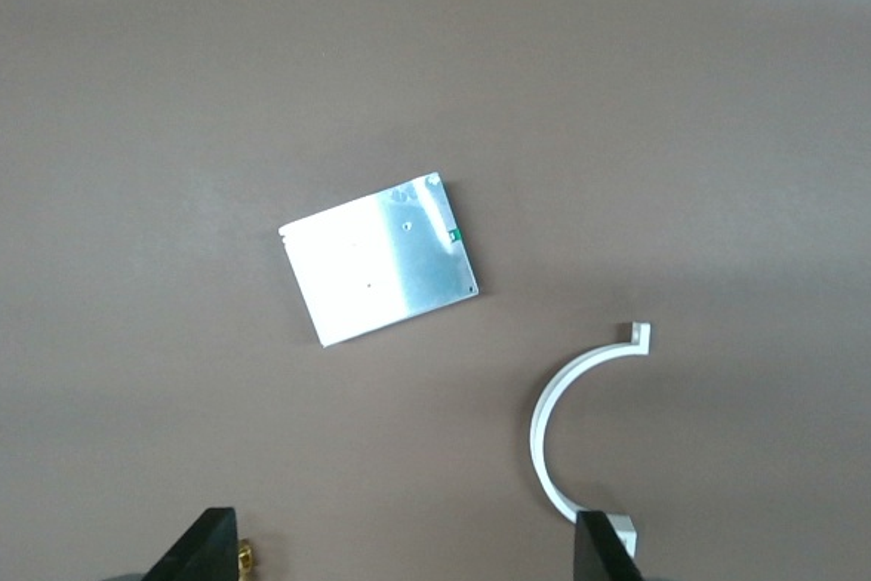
Q: Looking at the wrist feed, should the fingers be moved up or down to point at the silver plate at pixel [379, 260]?
a: down
b: up
A: b
Q: How far forward is the silver plate, measured from the fingertips along where the gripper points?
a: 24 inches
b: 2 inches
c: 11 inches
d: 5 inches
A: c
